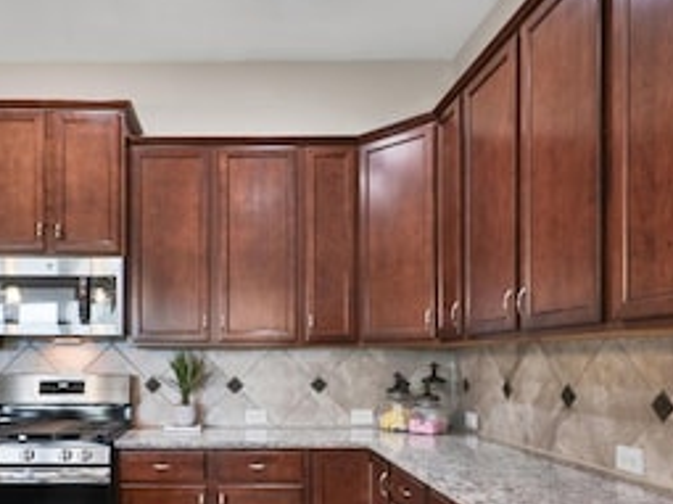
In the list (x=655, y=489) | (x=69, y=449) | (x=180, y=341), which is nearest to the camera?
(x=655, y=489)

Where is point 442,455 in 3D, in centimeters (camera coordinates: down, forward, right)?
(86, 276, 42)

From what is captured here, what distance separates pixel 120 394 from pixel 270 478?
105cm

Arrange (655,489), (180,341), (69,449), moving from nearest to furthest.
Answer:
1. (655,489)
2. (69,449)
3. (180,341)

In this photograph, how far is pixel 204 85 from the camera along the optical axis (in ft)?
12.8

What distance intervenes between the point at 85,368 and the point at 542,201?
99.1 inches

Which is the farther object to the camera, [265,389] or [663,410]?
[265,389]

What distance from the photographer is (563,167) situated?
210cm

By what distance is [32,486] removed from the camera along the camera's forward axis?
8.82 ft

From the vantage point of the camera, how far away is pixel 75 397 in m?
3.39

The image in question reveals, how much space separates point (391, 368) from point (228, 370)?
0.94m

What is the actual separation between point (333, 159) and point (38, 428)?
6.85 ft

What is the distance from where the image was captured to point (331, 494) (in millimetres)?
3072

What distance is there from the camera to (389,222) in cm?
347

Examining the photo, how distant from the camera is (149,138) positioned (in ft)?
11.4

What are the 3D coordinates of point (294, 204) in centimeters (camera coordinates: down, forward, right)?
(-22, 360, -26)

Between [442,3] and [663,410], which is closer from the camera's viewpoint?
[663,410]

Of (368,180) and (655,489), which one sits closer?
(655,489)

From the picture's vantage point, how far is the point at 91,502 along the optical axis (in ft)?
9.01

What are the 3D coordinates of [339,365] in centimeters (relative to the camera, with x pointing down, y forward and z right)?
(67, 378, -1)

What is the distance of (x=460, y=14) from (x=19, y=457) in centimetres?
304

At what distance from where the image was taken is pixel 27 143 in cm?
324

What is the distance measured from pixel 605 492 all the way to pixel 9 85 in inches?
140
